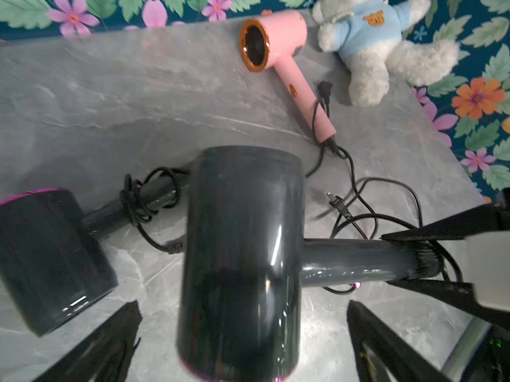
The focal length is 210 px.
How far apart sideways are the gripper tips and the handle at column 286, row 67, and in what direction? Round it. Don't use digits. seven centimetres to the right
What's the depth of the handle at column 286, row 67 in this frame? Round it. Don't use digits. thirty-eight centimetres
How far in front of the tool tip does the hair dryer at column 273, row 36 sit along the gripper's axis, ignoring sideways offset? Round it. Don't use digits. thirty-six centimetres
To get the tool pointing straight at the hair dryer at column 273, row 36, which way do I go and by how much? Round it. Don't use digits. four centimetres to the right, then fourteen centimetres up
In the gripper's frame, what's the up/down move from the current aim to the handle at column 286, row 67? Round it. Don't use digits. ten centimetres up
